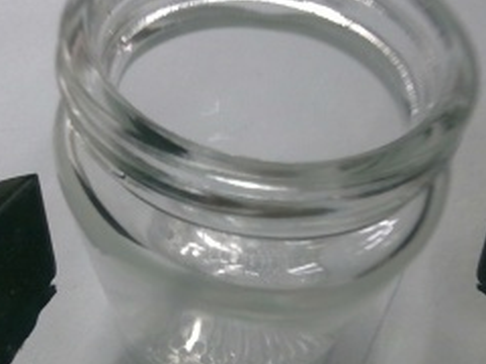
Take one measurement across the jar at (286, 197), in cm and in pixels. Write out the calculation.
True size ≈ 15.1 cm
Opposite edges: (67, 197), (444, 197)
Apparent size = 444 - 67 = 377 px
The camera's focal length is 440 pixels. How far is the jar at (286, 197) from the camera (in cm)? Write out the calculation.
Distance = focal length * true size / apparent size = 440 * 15.1 / 377 = 17.6 cm
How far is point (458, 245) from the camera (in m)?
0.171
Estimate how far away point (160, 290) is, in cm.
14.2
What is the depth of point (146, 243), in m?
0.156
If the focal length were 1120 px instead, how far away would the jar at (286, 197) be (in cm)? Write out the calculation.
Distance = focal length * true size / apparent size = 1120 * 15.1 / 377 = 44.9 cm
